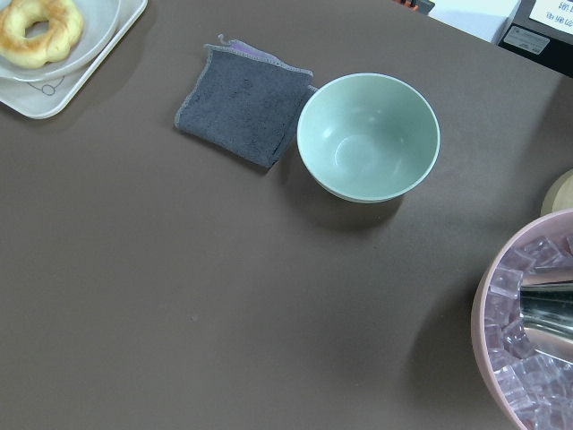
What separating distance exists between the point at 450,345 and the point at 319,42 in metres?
0.363

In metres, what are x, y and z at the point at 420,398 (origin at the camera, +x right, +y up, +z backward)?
(0.120, -0.167, -0.375)

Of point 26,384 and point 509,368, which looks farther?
point 26,384

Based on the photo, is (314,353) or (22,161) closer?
(314,353)

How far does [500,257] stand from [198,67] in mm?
382

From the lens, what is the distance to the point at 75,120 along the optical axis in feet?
1.569

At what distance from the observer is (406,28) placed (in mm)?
494

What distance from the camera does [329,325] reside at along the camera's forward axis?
1.305 feet

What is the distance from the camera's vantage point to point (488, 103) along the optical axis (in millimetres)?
460

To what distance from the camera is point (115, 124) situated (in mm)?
474

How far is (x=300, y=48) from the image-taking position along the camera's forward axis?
0.493 meters

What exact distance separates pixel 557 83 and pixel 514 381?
33.6 centimetres

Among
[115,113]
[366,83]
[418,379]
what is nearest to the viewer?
[418,379]

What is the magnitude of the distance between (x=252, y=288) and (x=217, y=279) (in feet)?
0.124

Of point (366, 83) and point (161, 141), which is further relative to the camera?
point (161, 141)

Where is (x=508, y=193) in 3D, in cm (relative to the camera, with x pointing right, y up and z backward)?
(22.8, 2.0, -42.8)

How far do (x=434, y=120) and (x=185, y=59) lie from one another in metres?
0.297

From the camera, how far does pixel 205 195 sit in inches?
17.46

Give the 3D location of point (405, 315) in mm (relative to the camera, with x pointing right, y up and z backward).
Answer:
(113, -98, -397)

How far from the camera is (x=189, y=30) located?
20.03 inches

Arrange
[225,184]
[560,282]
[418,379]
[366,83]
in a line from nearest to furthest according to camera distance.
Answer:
[560,282] → [418,379] → [366,83] → [225,184]

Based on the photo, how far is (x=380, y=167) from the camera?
432 millimetres

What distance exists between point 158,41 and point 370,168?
0.303 metres
